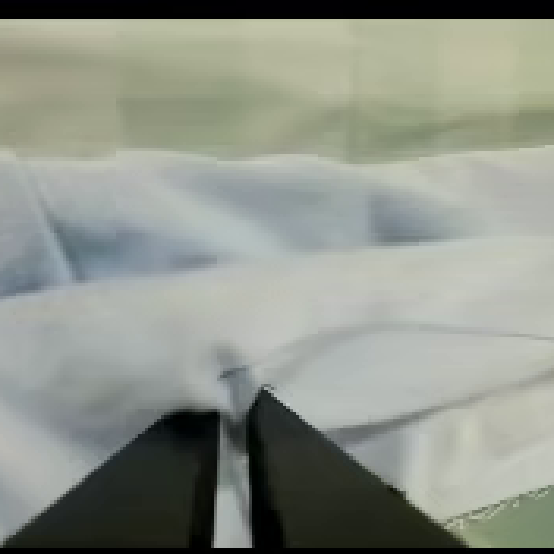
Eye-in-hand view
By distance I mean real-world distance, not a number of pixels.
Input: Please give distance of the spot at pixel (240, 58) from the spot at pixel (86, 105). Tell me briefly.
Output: They're about 2.0 in apart.
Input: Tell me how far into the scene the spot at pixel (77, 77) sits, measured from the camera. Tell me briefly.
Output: Depth: 7.9 in.
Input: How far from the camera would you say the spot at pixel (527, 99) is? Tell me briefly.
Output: 11.6 in.
